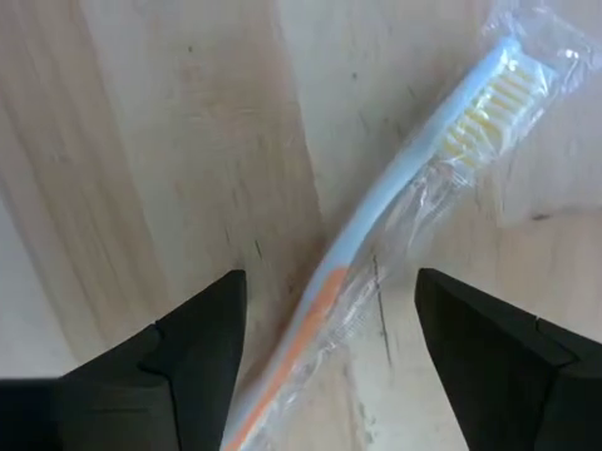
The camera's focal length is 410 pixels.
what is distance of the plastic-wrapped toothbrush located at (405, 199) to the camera 9.9 centimetres
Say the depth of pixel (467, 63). 9.1 centimetres
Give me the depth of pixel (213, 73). 8.7 centimetres
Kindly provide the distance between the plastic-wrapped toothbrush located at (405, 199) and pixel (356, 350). 4.3 centimetres
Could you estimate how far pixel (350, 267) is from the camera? 10.3 centimetres
